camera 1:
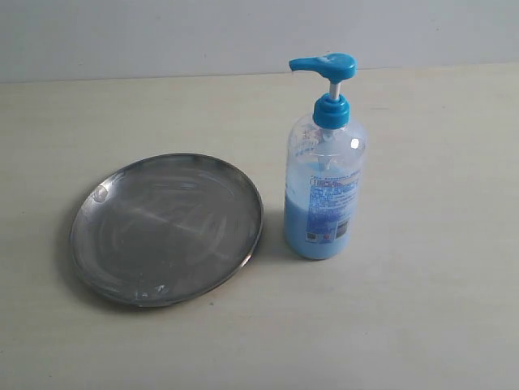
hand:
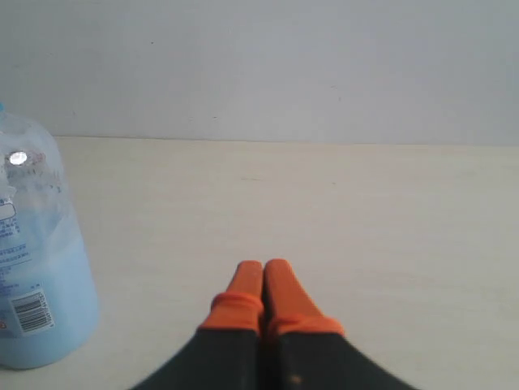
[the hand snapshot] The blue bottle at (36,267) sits 277 mm from the camera.
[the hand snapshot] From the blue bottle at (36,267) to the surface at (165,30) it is 449 mm.
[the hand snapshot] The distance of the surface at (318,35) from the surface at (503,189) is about 344 mm.
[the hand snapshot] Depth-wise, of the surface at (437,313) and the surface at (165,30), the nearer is the surface at (437,313).
